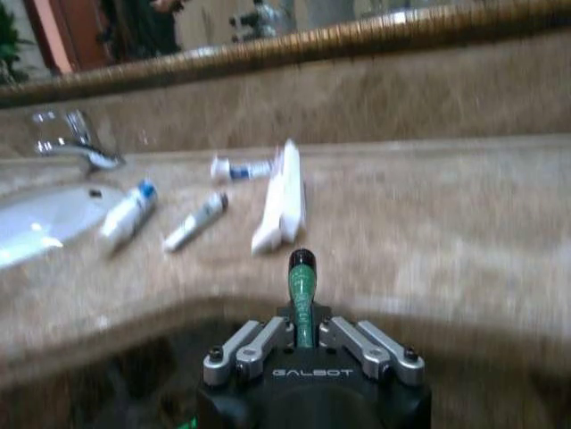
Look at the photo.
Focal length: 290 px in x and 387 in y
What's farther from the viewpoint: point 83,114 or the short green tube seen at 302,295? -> Point 83,114.
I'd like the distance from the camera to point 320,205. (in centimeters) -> 44.7 cm.
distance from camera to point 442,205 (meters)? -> 0.397 m.
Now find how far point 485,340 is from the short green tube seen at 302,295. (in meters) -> 0.171 m.
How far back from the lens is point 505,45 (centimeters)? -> 48.1 cm.
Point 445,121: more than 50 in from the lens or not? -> Nope.
